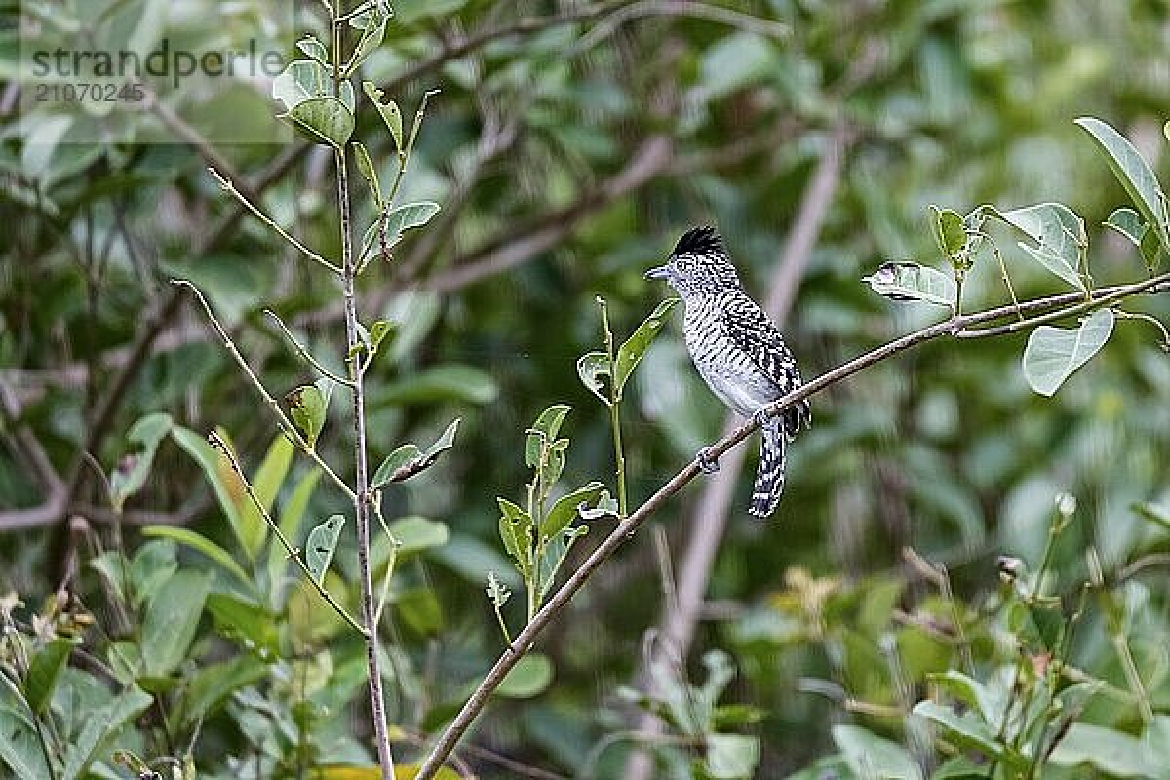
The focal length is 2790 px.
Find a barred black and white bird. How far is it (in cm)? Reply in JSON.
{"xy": [736, 353], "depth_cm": 141.6}
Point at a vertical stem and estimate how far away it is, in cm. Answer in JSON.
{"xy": [363, 476], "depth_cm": 131.8}
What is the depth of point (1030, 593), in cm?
161.1
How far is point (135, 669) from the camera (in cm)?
163.3
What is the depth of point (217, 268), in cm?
196.6
